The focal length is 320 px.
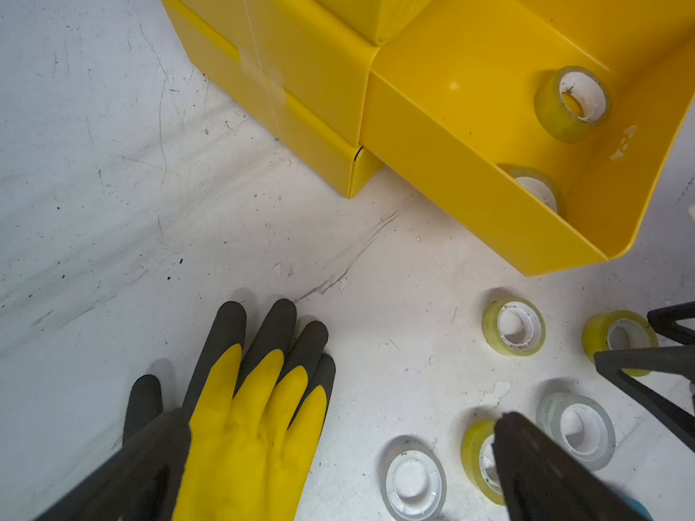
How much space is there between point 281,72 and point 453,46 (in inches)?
5.13

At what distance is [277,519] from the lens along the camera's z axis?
0.691ft

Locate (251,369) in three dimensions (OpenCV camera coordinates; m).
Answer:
(-0.067, 0.070, 0.223)

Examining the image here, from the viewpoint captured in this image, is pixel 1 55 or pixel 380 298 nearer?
pixel 380 298

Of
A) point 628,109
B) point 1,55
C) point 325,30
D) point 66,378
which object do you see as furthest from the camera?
point 1,55

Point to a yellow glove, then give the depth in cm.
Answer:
(253, 437), 21.4 cm

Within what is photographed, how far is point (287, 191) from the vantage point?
0.284m

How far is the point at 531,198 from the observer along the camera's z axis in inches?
5.79

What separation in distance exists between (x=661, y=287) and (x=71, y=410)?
1.602 feet

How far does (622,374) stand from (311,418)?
0.218 m

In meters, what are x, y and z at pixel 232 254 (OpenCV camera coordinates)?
(-0.097, -0.005, 0.267)

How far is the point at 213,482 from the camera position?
202mm

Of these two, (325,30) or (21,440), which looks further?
(21,440)

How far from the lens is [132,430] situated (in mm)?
212

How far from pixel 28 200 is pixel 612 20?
473 mm

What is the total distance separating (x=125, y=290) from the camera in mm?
254

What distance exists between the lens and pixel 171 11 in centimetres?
23.5

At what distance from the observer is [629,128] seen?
0.644ft
